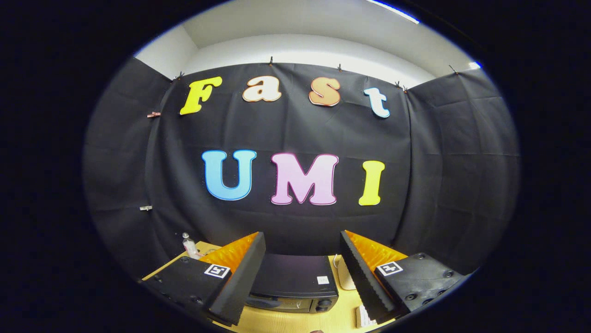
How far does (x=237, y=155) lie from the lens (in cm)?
76.8

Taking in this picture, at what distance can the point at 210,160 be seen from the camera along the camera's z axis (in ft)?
2.451

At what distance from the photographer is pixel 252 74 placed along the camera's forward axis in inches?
30.03

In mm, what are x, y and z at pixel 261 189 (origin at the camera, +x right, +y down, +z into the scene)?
(-210, 103, 786)

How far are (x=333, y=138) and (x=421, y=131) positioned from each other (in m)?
0.745

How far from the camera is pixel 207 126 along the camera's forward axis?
0.734 meters

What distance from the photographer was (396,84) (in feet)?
2.940

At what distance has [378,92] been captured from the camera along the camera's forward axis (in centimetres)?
86.7

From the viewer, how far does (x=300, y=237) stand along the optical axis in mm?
800

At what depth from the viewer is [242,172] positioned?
774 mm

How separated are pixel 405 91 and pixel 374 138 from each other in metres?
0.738

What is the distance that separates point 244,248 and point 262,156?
28.34 inches

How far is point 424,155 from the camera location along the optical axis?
824mm

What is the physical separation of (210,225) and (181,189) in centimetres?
30.1

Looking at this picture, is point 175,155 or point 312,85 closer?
point 175,155

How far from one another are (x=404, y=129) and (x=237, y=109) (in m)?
1.146

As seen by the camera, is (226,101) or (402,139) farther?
(402,139)

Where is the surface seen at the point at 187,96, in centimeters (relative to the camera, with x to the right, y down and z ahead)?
(-79.6, -61.1, 70.0)

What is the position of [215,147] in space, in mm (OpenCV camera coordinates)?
(-478, -164, 750)

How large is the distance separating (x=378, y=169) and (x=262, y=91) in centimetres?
90.3
